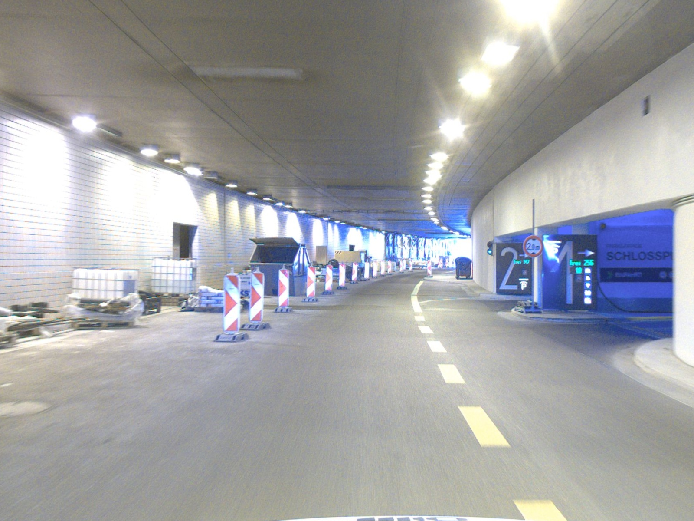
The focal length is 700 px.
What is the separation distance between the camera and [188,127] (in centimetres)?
1699

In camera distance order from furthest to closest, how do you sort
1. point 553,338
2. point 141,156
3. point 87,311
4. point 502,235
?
1. point 502,235
2. point 141,156
3. point 87,311
4. point 553,338

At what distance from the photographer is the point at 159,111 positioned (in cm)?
1514

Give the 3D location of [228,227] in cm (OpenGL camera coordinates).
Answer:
(-527, 141, -3144)

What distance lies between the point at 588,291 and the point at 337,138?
26.4 ft

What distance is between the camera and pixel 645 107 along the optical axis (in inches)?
451

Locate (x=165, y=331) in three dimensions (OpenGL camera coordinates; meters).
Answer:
(-3.77, -1.39, -14.69)

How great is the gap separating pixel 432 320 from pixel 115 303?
7537 millimetres

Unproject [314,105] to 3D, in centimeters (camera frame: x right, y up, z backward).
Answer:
(-65, 299, -1422)

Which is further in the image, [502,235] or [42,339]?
[502,235]

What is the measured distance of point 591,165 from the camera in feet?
47.5

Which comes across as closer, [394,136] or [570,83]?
[570,83]

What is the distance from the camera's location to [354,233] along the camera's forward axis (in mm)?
69678

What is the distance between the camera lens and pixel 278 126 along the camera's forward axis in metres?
16.3

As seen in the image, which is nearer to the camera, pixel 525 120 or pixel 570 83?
pixel 570 83

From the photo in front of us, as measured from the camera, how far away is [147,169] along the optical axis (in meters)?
21.9

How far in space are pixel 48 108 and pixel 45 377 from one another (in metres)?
8.21

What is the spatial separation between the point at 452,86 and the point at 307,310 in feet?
32.6

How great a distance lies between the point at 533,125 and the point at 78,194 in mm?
10828

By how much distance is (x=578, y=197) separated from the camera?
609 inches

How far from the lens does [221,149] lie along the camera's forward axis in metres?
20.4

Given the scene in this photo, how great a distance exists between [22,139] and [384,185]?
1709cm

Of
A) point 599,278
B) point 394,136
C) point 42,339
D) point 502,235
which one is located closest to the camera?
point 42,339
